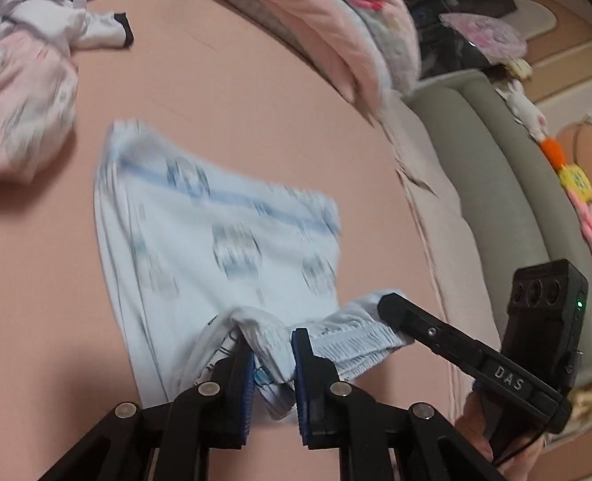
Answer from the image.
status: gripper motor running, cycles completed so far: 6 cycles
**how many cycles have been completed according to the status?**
it says 6 cycles have been completed.

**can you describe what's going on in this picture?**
a black gripper is holding a bunched-up bit of pale fabric over a pinkish surface, where a light blue and white patterned cloth is lying. more crumpled fabric sits around the top and left, and there's a greenish-grey padded shape with some colorful toy-like things on the right. part of a hand shows near the bottom right.

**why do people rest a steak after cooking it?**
resting helps the meat hold onto its juices when you cut it.

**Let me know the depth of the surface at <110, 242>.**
13.2 cm

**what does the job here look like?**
it looks like handling or folding a piece of cloth with the gripper.

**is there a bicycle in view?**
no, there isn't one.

